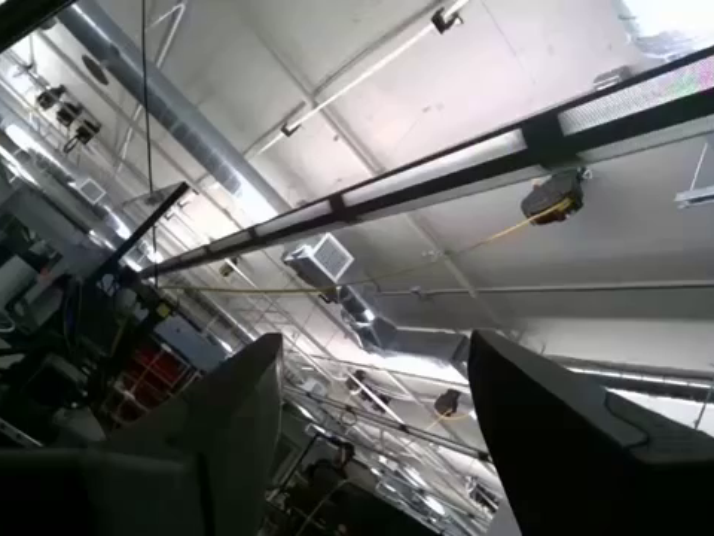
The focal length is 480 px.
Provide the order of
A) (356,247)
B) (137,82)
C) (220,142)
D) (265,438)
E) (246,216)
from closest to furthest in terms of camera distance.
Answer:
(265,438), (137,82), (220,142), (246,216), (356,247)

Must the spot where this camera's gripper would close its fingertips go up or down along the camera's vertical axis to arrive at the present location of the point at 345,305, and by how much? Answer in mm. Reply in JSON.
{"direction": "down", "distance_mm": 304}

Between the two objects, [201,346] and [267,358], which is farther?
[201,346]

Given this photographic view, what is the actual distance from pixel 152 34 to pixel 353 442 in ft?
12.200

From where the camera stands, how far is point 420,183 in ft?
6.733

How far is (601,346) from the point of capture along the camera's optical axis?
10.286 ft

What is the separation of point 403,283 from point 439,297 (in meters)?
0.301

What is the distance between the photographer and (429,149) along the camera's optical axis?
101.56 inches

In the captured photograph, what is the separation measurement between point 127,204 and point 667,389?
3.872 m

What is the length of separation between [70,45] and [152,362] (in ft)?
7.250

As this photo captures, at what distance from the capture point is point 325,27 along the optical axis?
90.38 inches

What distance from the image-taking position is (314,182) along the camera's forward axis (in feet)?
10.736

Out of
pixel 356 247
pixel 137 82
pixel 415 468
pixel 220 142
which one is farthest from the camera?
pixel 415 468

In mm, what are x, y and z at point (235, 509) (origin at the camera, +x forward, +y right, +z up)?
(75, -19, -38)

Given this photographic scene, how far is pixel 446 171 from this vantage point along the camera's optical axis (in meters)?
1.953

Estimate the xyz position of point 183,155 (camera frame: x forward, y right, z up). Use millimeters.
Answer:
(3538, -1295, 837)

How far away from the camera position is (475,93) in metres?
2.192

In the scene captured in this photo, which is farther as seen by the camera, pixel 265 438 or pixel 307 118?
pixel 307 118

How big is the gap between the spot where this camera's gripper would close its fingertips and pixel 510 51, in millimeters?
2150

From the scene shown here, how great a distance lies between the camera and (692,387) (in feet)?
8.421

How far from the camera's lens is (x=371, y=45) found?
225.3cm

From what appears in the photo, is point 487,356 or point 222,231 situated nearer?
point 487,356

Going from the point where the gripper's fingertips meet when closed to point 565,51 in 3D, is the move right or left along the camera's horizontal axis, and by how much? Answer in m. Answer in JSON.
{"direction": "right", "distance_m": 0.785}

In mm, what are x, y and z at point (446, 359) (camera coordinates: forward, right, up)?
(3821, 699, -717)

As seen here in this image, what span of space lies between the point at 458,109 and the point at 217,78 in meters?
1.528

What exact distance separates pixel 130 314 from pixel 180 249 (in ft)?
9.588

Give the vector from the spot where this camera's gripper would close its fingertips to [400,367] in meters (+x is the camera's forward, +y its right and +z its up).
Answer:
(4.241, 0.382, -0.867)
